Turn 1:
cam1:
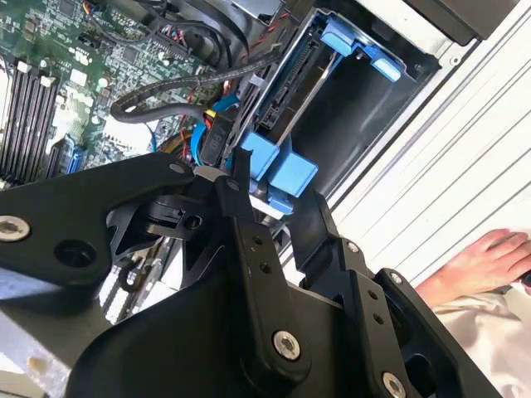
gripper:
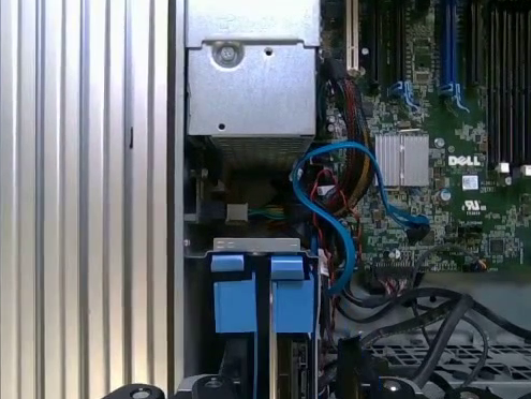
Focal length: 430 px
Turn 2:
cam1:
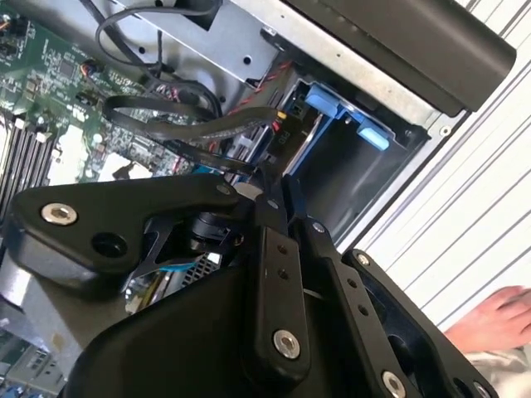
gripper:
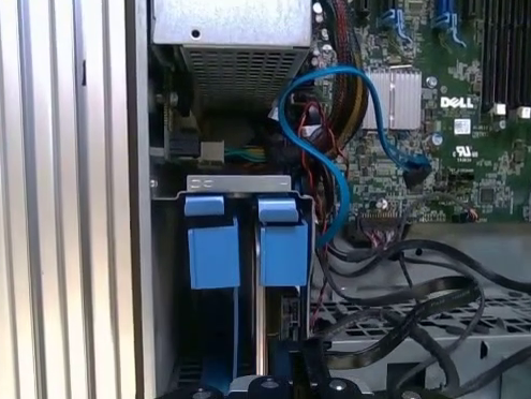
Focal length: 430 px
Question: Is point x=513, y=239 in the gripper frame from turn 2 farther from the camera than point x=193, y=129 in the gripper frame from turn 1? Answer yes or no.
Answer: yes

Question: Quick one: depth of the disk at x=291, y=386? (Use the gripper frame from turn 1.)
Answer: 21.5 centimeters

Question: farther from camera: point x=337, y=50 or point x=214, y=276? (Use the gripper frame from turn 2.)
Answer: point x=337, y=50

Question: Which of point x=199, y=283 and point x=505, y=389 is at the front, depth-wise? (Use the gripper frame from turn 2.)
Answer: point x=199, y=283

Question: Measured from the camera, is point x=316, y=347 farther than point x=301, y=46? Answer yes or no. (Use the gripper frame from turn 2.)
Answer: no

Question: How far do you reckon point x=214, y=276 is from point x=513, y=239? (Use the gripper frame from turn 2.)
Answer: 28.3 centimeters

